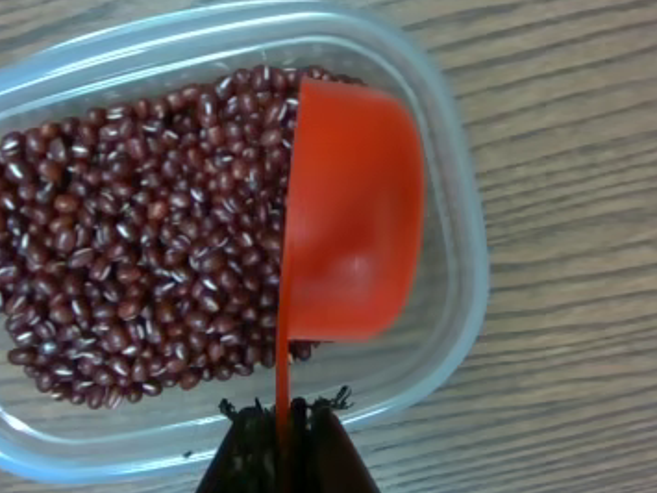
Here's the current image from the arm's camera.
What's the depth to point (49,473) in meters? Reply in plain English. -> Roughly 0.166 meters.
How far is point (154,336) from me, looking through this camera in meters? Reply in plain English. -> Around 0.189 meters.
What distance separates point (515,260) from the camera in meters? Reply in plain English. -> The depth is 0.239 meters.
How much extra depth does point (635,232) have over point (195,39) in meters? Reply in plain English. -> Approximately 0.091 meters.
